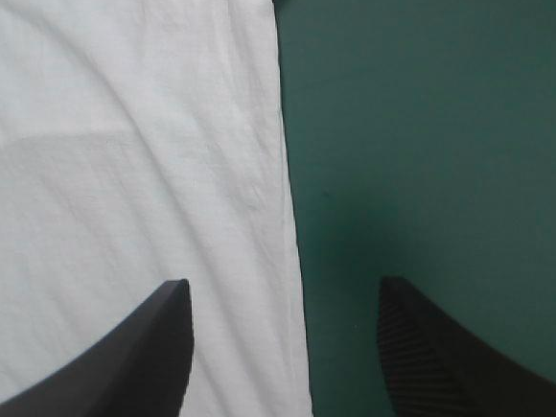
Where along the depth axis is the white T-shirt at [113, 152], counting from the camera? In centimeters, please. 29.8 cm
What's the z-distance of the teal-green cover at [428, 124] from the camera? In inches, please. 10.8 in
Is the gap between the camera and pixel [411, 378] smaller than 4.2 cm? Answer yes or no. no
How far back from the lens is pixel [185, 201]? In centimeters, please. 28.0 cm
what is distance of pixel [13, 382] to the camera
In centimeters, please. 30.8 cm
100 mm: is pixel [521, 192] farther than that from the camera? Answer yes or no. yes
